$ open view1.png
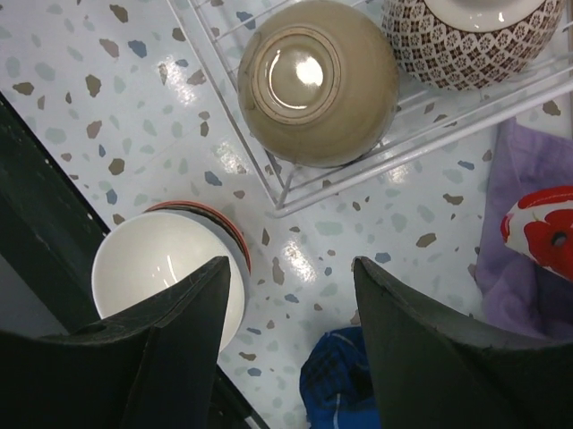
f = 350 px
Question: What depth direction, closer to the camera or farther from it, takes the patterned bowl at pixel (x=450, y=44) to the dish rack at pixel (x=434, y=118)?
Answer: farther

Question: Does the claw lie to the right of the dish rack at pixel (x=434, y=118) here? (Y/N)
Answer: N

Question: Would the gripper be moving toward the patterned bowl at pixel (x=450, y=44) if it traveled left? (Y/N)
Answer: N

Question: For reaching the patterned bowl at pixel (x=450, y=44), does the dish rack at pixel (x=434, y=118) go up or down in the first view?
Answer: up

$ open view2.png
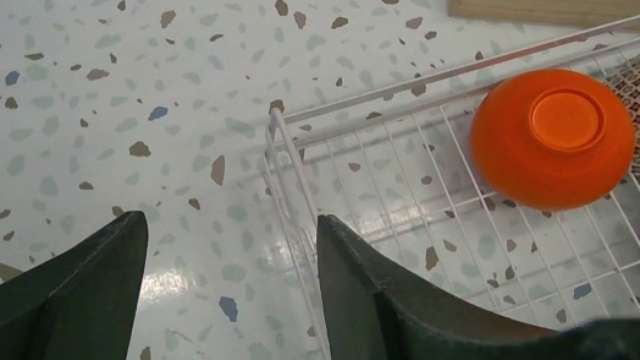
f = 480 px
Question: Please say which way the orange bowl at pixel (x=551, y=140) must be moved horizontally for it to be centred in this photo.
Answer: left

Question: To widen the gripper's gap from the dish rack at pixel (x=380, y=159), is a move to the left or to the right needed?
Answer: left

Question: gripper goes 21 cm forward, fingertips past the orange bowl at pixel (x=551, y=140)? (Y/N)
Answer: Y

